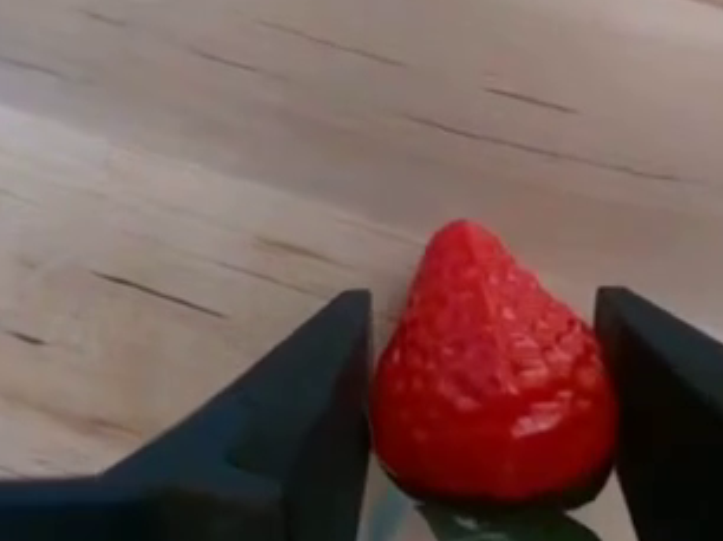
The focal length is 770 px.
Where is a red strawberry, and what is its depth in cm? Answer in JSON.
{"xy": [492, 400], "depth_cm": 8.6}
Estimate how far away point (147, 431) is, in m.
0.118
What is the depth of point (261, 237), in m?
0.114
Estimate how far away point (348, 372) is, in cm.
8.3
